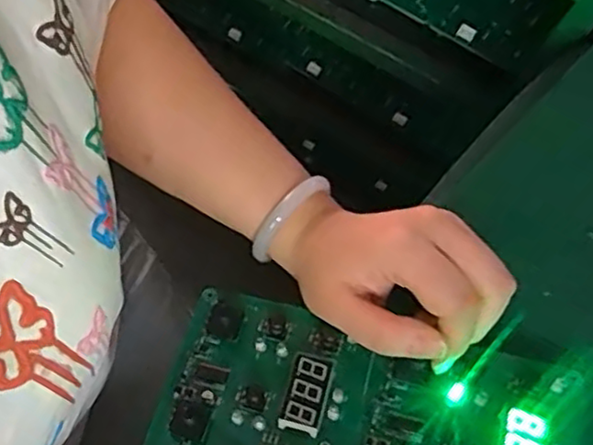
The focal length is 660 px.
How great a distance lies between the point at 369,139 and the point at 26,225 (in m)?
0.526

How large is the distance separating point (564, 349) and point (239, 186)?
19.7 centimetres

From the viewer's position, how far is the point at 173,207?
59.2cm

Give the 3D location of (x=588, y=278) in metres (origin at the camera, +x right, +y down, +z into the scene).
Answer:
(0.158, 0.034, 0.400)

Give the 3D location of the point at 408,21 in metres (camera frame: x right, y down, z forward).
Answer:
(0.085, -0.159, 0.589)

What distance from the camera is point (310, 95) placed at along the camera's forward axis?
2.394 ft

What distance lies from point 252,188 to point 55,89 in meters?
0.158

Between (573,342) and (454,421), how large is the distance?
0.281 feet

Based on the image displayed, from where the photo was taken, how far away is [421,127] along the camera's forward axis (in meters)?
0.699

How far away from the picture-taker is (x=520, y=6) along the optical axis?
0.596m

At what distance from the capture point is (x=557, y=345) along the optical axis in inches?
14.77

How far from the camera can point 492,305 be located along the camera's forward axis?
0.329m

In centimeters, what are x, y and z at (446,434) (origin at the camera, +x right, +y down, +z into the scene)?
(7.3, 10.6, 33.3)

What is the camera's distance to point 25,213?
23.3 centimetres

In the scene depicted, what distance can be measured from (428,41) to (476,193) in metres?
0.218

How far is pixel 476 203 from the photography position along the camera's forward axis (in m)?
0.413

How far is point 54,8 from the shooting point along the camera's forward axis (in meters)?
0.258

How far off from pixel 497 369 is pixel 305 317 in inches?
3.99
